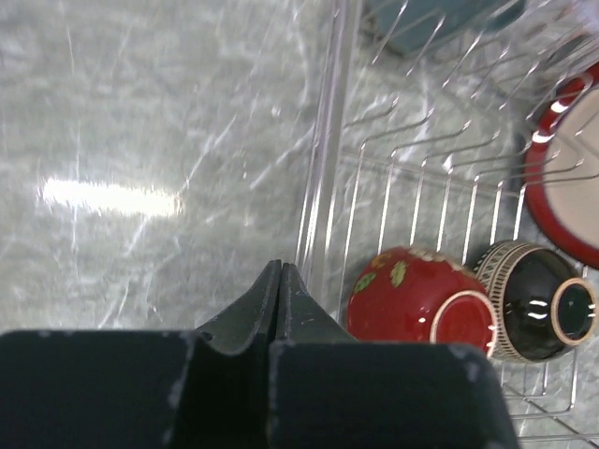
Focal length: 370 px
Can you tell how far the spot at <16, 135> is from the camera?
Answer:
It's 0.240 m away.
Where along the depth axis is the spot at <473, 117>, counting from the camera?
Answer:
Approximately 0.370 m.
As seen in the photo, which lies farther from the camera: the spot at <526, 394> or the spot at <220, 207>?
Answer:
Farther: the spot at <526, 394>
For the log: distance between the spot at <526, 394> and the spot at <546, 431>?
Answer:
Just about 0.053 m.
